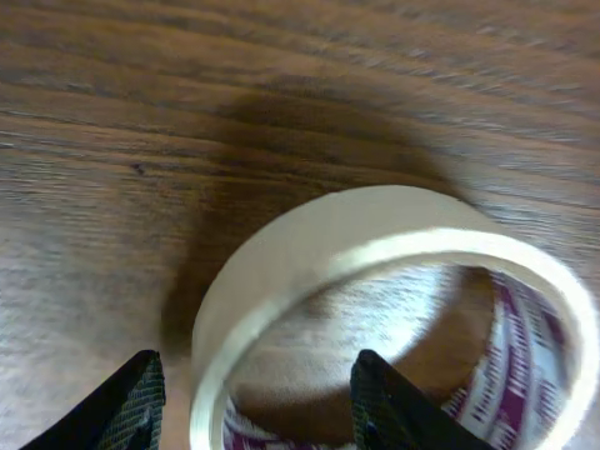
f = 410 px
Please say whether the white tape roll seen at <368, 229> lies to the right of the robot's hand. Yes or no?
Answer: yes
